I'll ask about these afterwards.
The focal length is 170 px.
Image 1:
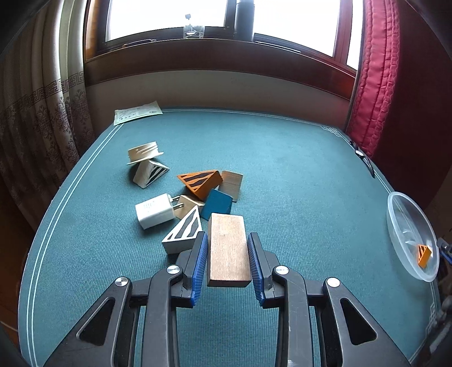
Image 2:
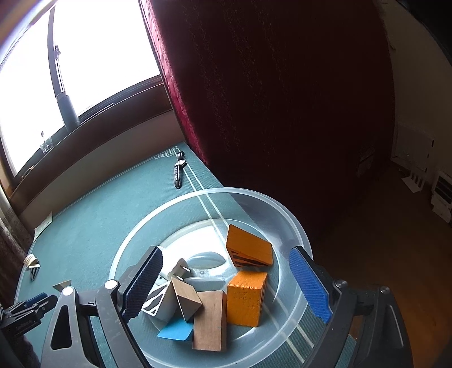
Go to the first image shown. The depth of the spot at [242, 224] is 131 millimeters.
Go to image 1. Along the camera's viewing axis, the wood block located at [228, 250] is 109 millimeters out.
